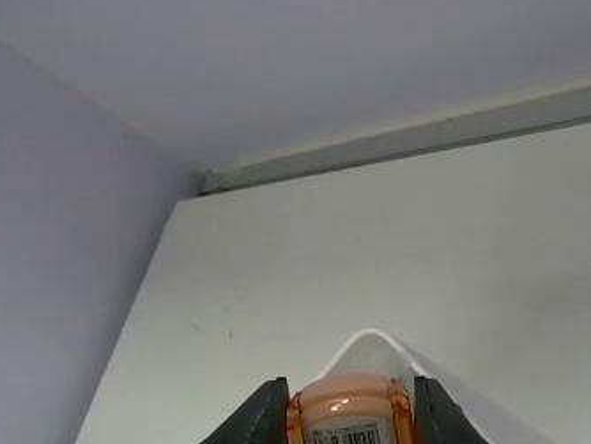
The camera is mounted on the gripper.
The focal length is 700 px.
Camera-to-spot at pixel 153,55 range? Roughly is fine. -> Approx. 58 cm
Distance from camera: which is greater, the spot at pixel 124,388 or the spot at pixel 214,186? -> The spot at pixel 214,186
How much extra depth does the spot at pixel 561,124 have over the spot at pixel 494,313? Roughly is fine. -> Approx. 6 cm
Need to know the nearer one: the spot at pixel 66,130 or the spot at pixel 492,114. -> The spot at pixel 492,114
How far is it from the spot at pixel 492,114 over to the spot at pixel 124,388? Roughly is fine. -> Approx. 38 cm
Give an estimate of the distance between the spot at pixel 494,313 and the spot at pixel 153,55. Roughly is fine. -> Approx. 36 cm
